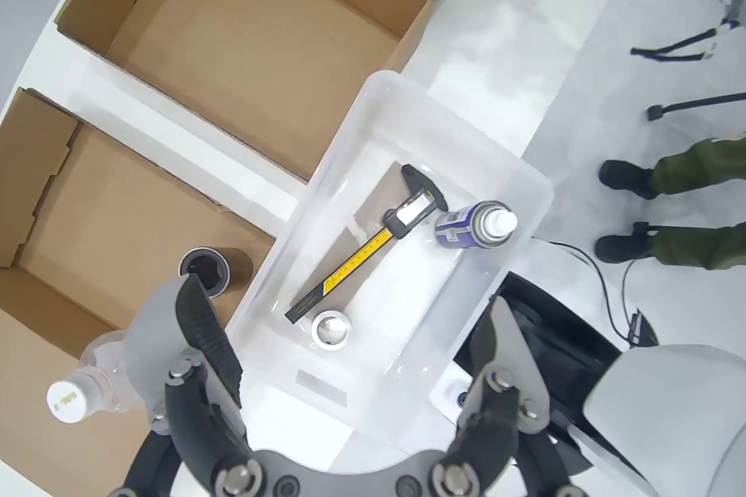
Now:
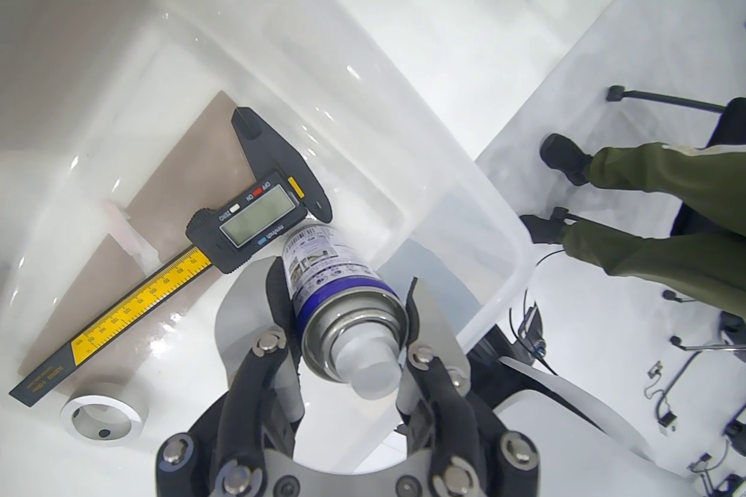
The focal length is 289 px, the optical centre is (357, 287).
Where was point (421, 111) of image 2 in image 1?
[482, 149]
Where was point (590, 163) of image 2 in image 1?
[652, 175]
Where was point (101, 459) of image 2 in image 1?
[325, 372]
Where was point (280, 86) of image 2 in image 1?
[416, 153]
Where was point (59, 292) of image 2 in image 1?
[322, 259]
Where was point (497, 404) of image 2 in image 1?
[606, 369]
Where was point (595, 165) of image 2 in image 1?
[658, 175]
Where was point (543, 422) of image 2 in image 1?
[648, 363]
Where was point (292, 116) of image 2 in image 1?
[423, 164]
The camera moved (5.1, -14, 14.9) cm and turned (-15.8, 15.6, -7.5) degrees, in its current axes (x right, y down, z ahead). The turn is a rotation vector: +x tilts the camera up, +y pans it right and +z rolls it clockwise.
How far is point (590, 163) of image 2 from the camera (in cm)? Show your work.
Match in image 1: (652, 175)
Lens distortion: too large to triangulate
Estimated depth ~ 96.2 cm
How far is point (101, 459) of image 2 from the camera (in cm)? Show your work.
Match in image 1: (325, 372)
Lens distortion: too large to triangulate
Estimated depth ~ 20.8 cm
